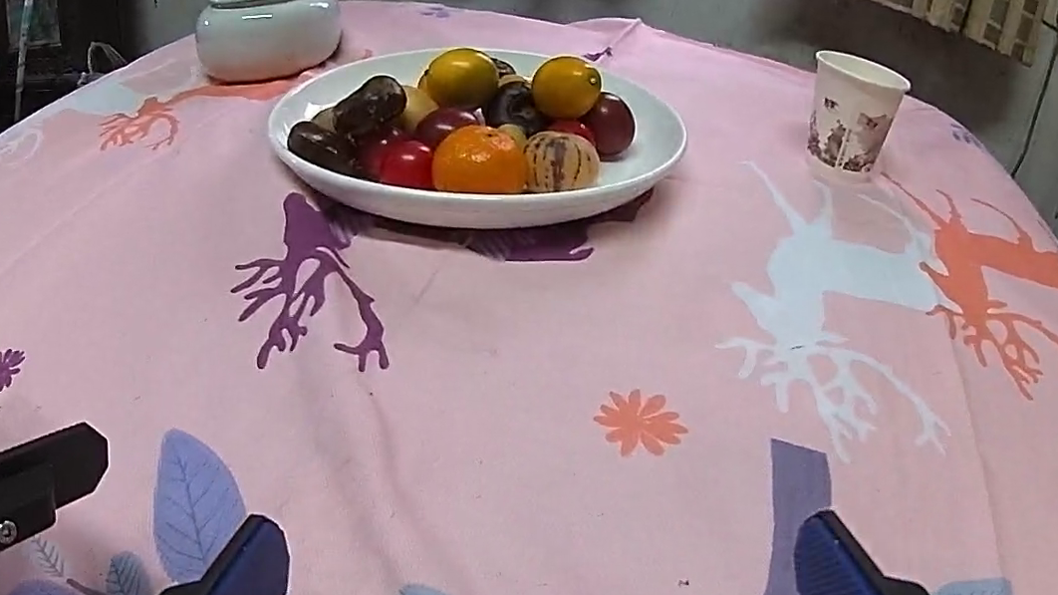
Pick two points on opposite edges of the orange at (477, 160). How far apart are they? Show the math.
Real size ≈ 4.4 cm
Endpoints: (433, 160), (525, 160)
Size in the image = 525 - 433 = 92 px
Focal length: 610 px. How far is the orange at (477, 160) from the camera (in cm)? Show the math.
Distance = focal length * real size / size in the image = 610 * 4.4 / 92 = 29.2 cm
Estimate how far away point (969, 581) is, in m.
0.171
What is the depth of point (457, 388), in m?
0.227
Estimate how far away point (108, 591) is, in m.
0.145
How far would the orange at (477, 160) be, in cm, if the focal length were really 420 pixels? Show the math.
Distance = focal length * real size / size in the image = 420 * 4.4 / 92 = 20.1 cm
